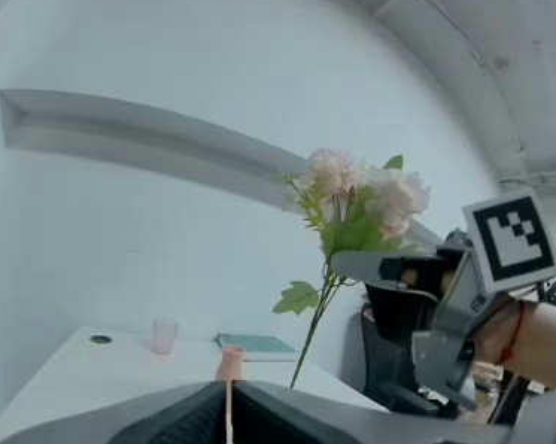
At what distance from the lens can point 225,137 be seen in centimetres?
78.4

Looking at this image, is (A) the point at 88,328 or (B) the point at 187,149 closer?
(A) the point at 88,328

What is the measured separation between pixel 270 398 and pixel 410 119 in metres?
1.77

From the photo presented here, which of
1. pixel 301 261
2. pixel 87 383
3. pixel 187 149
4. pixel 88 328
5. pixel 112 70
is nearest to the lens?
pixel 87 383

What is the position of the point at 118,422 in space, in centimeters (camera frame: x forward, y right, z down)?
(4.1, -4.7, 6.2)

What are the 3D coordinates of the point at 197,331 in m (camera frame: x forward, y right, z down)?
(0.717, -0.285, 0.399)

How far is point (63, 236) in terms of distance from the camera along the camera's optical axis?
0.53 metres

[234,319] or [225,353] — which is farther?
[234,319]

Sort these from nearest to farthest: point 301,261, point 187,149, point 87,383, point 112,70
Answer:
point 87,383
point 112,70
point 187,149
point 301,261

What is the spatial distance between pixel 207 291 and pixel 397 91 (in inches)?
64.95

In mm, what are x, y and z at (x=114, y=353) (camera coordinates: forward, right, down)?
(414, -416, 336)

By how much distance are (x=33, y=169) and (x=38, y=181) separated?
5.3 cm

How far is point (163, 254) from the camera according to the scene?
703 millimetres

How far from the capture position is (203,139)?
2.629 feet

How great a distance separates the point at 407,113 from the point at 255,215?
1266 millimetres

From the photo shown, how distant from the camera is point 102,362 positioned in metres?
0.35

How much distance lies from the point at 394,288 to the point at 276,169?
862 millimetres

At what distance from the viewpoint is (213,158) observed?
2.821ft

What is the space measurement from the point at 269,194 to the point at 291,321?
556 mm

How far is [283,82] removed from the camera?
88.6 centimetres

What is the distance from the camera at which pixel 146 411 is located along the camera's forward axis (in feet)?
0.17

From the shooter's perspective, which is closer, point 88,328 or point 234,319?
point 88,328

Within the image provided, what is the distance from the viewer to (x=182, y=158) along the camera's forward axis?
2.609 feet
